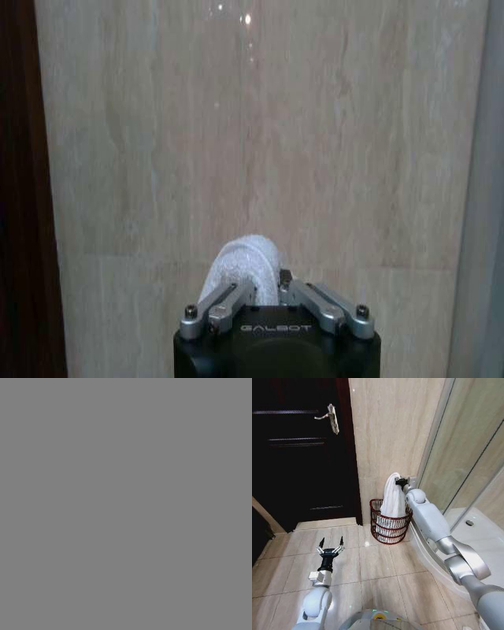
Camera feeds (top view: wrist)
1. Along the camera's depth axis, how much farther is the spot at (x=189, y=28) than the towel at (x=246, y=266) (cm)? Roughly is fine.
The depth gap between the towel at (x=246, y=266) and the farther spot at (x=189, y=28) is 12 cm.
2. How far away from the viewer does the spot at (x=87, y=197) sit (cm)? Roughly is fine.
The depth of the spot at (x=87, y=197) is 32 cm.
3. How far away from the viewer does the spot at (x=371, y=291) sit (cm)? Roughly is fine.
The spot at (x=371, y=291) is at a depth of 32 cm.
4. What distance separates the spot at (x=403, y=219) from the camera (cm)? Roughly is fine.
Relative to the camera, the spot at (x=403, y=219) sits at a depth of 31 cm.
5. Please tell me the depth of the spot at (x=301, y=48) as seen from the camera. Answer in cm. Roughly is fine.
The distance from the camera to the spot at (x=301, y=48) comes out to 29 cm.
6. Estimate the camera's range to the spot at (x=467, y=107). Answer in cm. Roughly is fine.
The camera sees the spot at (x=467, y=107) at a depth of 29 cm.
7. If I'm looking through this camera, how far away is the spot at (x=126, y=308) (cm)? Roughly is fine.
The estimated depth of the spot at (x=126, y=308) from the camera is 33 cm.
